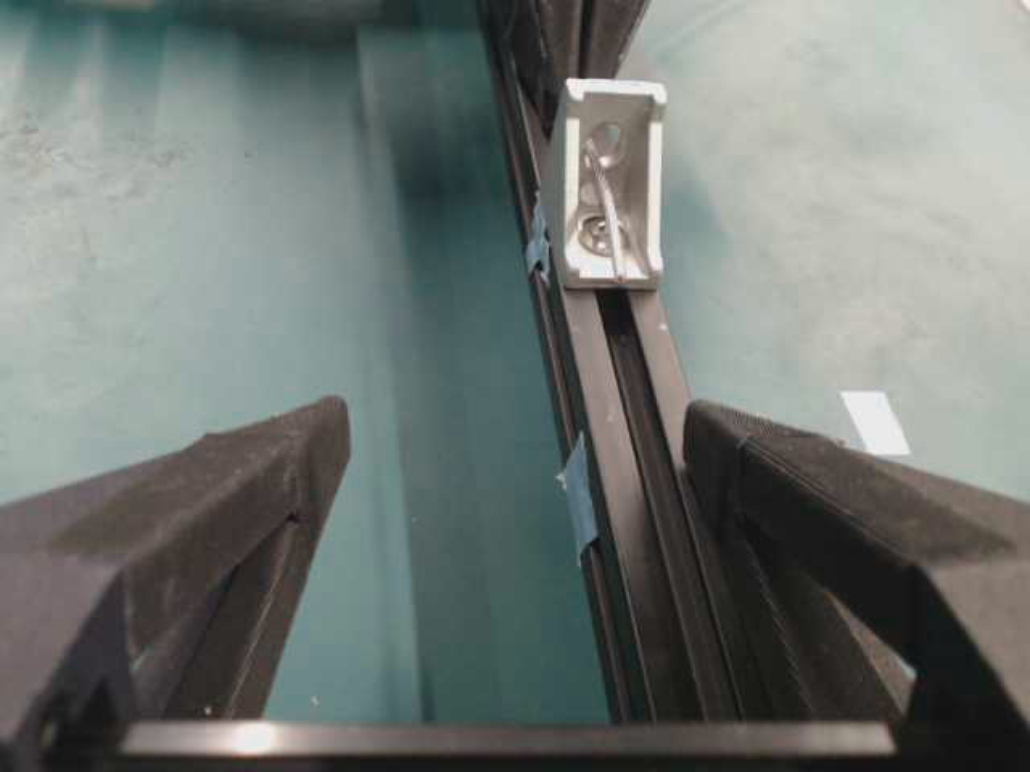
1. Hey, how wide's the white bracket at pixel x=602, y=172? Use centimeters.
2.2 centimeters
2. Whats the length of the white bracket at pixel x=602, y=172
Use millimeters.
37 millimeters
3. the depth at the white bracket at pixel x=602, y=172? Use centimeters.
19.8 centimeters
